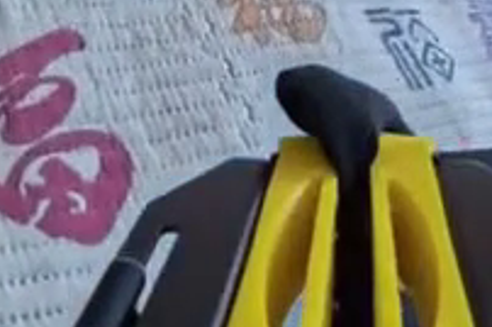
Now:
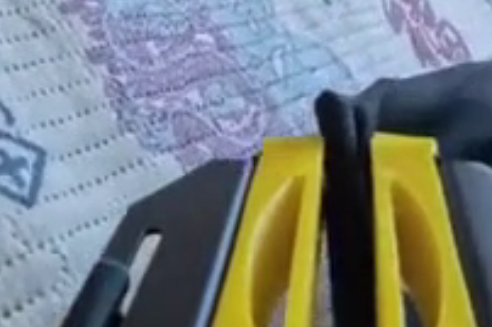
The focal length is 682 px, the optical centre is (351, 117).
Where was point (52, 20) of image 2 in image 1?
out of view
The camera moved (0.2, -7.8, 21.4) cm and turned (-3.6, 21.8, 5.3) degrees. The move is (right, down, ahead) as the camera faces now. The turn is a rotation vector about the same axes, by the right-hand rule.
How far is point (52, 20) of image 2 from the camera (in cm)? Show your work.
Match in image 1: out of view, so can't triangulate
Estimated depth ≈ 27.7 cm
